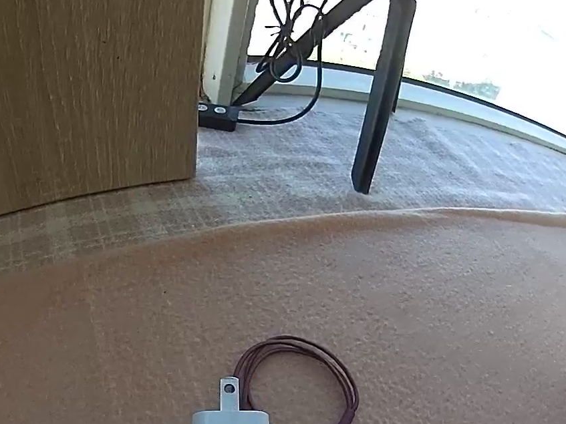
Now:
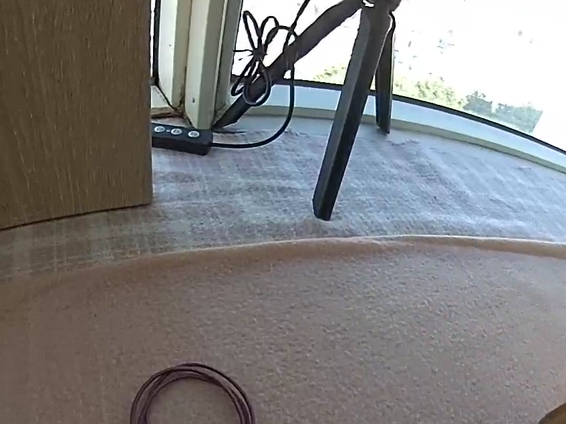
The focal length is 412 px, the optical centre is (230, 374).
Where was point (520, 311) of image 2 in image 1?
[543, 277]
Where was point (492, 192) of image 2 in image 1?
[494, 167]
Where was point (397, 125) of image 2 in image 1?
[401, 104]
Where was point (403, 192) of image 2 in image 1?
[423, 168]
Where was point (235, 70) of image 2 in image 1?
[256, 48]
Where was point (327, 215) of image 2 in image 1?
[365, 189]
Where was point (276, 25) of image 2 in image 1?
[302, 3]
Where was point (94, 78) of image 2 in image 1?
[143, 42]
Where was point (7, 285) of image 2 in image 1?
[51, 266]
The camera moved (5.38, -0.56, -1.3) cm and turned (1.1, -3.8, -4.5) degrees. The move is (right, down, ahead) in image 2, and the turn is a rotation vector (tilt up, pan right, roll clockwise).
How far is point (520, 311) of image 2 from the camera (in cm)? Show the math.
In image 1: (543, 277)
Lens distortion: too large to triangulate
Depth by eye ≈ 24.5 cm
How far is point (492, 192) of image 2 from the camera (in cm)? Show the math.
In image 1: (494, 167)
Lens distortion: too large to triangulate
Depth by eye ≈ 33.7 cm
